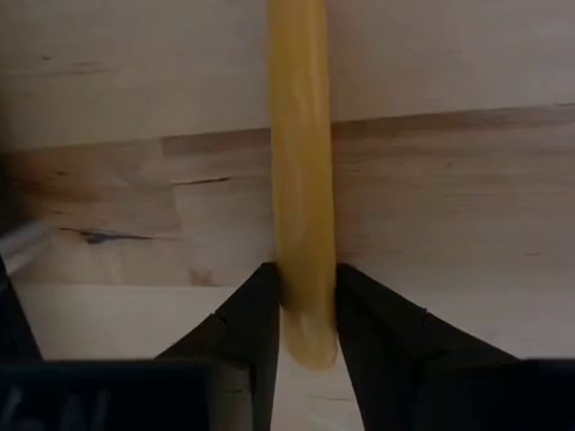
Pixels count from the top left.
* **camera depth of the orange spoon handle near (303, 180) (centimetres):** 9
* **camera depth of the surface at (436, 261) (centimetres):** 10
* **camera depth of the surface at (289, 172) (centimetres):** 9
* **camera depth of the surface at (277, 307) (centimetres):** 9
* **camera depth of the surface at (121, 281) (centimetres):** 13
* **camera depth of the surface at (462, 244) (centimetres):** 10
